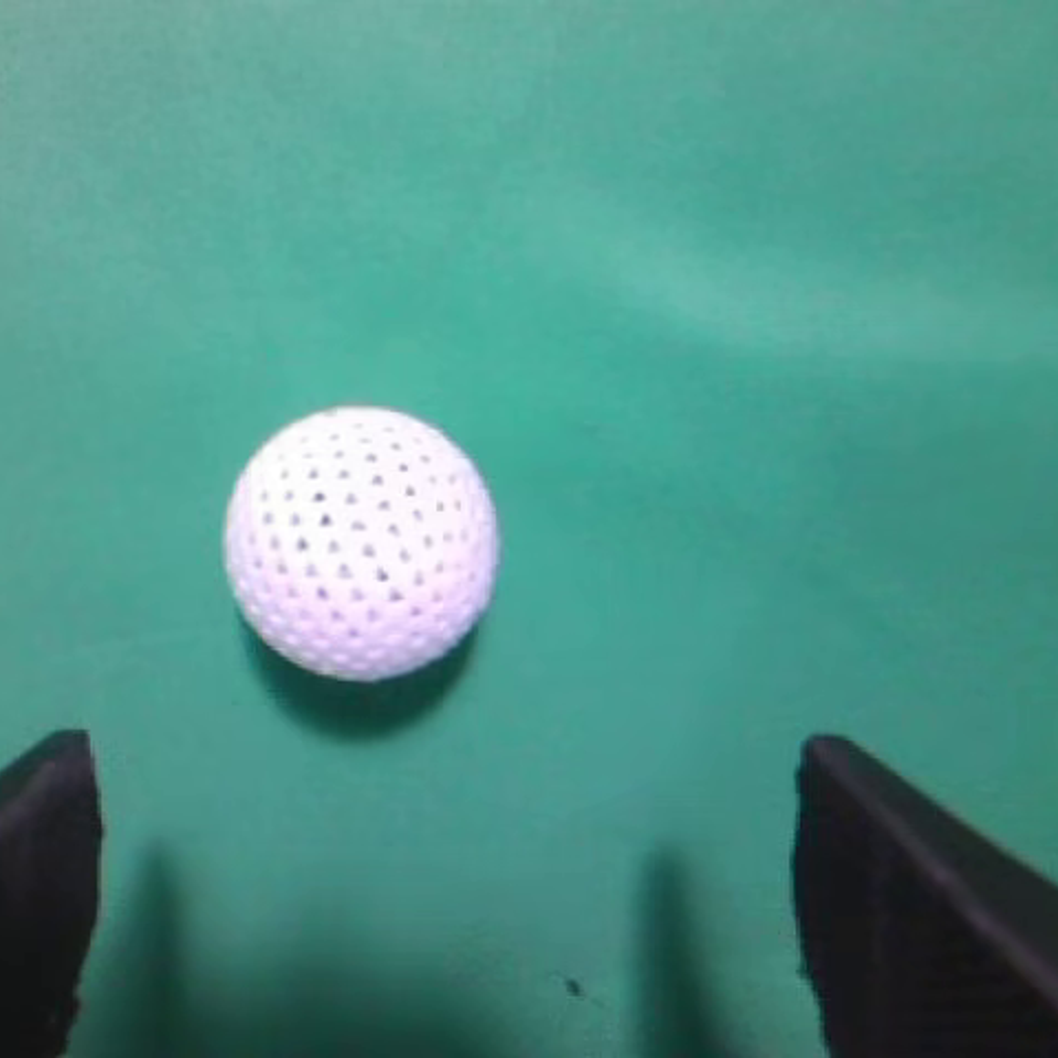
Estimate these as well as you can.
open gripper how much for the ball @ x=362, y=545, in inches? My estimate is 1.5 inches.
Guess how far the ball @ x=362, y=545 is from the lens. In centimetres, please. The ball @ x=362, y=545 sits about 13.9 centimetres away.
